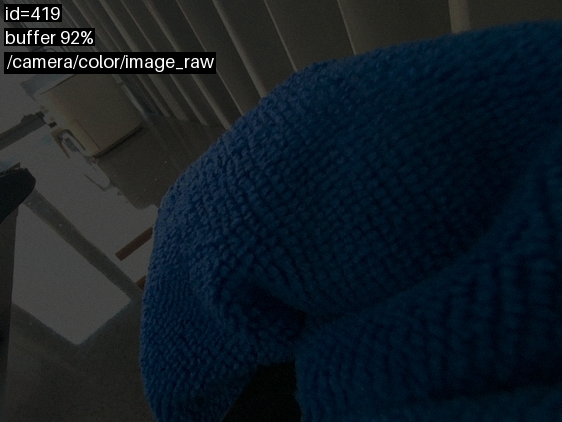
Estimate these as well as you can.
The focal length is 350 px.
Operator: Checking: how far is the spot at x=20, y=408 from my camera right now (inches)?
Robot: I'd estimate 17.8 inches.
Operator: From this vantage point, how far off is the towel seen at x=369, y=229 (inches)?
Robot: Maybe 2.4 inches.
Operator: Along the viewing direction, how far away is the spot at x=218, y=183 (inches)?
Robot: Estimated at 2.9 inches.
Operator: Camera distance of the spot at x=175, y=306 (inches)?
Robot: Depth: 3.2 inches.
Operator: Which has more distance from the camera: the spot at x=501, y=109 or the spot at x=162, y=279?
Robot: The spot at x=162, y=279.
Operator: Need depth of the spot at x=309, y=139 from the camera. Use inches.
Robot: Close to 2.6 inches.
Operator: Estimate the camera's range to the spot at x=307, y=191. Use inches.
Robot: It's 2.6 inches away.
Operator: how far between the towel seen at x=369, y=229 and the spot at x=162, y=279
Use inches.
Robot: Roughly 2.0 inches.
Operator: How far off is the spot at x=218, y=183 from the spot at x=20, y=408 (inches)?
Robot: Approximately 22.1 inches.
